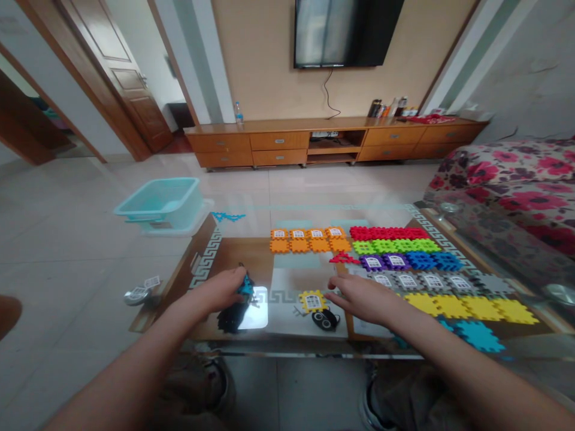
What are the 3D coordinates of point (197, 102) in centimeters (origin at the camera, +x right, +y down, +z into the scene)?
(-79.4, -130.3, 157.0)

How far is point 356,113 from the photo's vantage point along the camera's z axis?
1.869 m

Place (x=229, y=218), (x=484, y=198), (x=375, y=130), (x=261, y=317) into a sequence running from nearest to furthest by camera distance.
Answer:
(x=261, y=317)
(x=229, y=218)
(x=484, y=198)
(x=375, y=130)

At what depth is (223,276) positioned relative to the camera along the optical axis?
359 millimetres

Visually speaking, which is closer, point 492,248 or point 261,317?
point 261,317

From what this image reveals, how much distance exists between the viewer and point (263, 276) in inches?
31.56

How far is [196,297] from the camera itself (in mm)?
284

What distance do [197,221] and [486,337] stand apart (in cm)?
76.2

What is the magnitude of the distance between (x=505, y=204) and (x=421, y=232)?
604 mm

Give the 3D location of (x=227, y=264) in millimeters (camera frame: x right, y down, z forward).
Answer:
(-282, 305, 848)

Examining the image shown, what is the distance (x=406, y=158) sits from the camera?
1911 mm

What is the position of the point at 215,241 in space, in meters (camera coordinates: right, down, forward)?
(-0.222, 0.106, 0.560)

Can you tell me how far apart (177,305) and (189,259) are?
0.388m

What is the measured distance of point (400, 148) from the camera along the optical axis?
176.0 centimetres

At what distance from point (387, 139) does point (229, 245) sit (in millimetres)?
1705

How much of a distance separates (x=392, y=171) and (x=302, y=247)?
1.905 metres

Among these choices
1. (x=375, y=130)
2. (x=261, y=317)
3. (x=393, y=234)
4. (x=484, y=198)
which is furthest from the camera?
(x=375, y=130)

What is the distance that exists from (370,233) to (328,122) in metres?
1.906

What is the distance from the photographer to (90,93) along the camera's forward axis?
1424mm

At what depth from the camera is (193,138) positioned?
1.520 metres

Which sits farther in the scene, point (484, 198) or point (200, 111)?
point (200, 111)

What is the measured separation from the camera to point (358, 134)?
5.652ft

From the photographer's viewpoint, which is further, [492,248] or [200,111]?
[200,111]
